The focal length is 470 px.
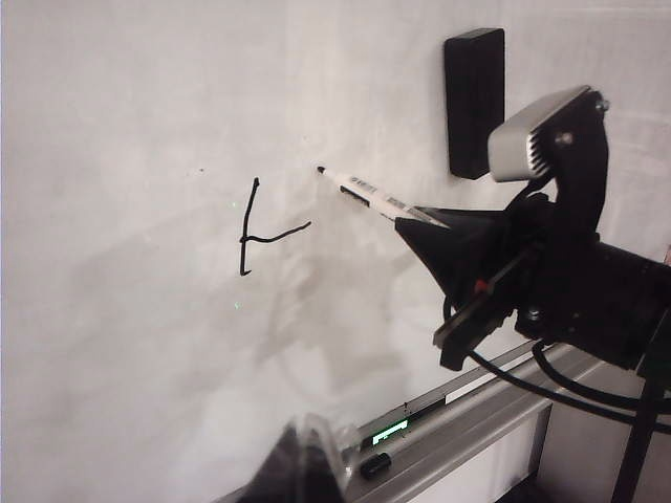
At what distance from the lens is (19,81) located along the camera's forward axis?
235 mm

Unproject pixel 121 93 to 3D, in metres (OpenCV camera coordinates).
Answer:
(-0.124, -0.088, 0.265)

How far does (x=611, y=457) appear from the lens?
1.321m

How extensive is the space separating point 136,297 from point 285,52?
0.618 ft

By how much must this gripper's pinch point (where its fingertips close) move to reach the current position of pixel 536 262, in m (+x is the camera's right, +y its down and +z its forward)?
(0.110, -0.033, 0.156)

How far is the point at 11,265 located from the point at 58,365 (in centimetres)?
7.1

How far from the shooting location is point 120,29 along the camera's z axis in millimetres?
255

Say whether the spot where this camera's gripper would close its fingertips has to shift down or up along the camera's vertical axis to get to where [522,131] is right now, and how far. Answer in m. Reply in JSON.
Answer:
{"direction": "up", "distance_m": 0.092}

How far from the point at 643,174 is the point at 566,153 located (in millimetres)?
665

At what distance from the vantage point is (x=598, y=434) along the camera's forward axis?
1.343 m

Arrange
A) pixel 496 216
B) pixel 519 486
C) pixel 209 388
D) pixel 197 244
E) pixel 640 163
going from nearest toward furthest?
1. pixel 496 216
2. pixel 197 244
3. pixel 209 388
4. pixel 640 163
5. pixel 519 486

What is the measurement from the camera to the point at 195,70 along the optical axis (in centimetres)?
28.6

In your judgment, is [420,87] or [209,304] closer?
[209,304]

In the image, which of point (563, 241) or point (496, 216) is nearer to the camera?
point (563, 241)

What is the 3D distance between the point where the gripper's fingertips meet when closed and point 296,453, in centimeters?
39.9

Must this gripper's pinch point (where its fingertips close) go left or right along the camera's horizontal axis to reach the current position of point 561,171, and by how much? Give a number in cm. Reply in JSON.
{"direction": "right", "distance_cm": 10.7}

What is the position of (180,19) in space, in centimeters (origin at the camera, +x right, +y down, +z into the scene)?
(-9.3, -13.3, 27.2)

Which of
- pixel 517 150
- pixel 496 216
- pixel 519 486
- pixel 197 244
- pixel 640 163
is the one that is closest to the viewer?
pixel 517 150

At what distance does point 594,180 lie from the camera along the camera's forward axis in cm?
22.7

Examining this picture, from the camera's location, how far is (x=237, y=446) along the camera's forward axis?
411mm

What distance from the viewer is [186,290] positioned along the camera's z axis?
32.9 cm

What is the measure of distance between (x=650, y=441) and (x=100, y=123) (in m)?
1.420

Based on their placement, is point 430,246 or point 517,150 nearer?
point 517,150

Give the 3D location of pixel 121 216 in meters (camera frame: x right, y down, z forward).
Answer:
(-0.134, -0.022, 0.287)

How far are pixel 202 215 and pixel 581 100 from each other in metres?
0.230

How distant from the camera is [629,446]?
1244mm

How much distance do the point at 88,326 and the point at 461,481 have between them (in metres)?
1.229
